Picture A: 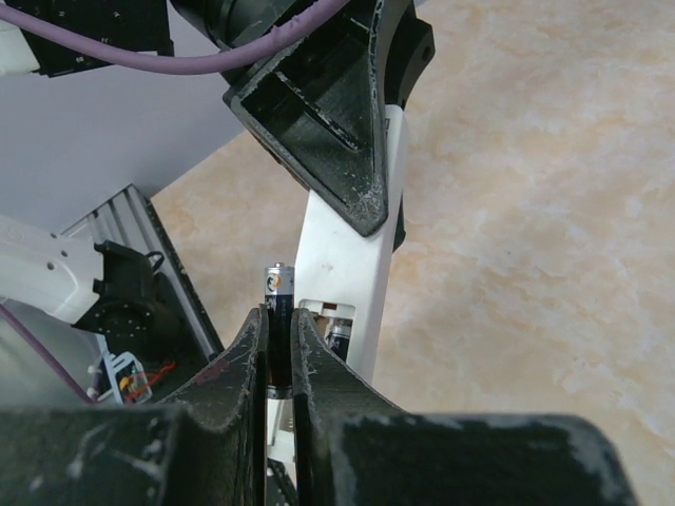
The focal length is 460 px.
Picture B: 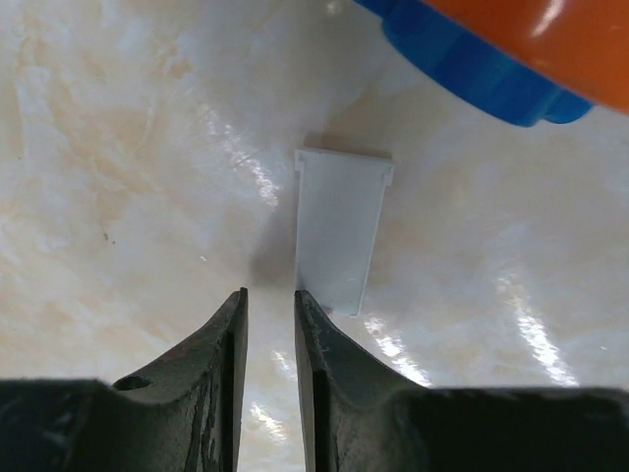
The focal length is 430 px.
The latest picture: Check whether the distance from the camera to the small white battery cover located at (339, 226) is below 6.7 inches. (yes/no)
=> yes
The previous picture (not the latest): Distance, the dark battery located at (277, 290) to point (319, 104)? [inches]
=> approximately 3.5 inches
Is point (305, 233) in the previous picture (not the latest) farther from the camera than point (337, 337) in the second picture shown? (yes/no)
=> yes
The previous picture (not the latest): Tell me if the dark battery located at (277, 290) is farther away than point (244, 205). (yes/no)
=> no
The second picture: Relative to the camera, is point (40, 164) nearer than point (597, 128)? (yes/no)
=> no
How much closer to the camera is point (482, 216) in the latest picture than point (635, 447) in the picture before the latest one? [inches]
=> 9.5 inches
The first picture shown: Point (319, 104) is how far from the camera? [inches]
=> approximately 7.6 inches
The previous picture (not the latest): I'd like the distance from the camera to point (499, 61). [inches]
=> approximately 24.4 inches
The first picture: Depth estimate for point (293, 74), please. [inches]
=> approximately 7.7 inches
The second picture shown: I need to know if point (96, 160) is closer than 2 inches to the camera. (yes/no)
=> no
